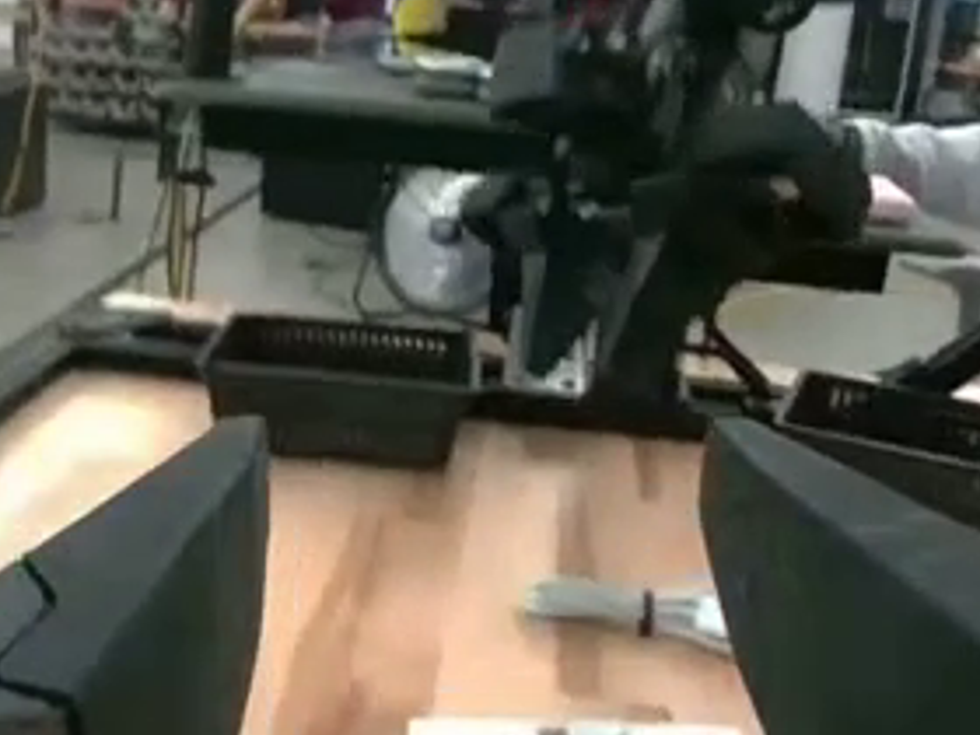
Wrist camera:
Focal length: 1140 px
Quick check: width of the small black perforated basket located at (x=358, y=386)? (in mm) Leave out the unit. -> 143
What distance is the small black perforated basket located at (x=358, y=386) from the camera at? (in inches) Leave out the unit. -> 24
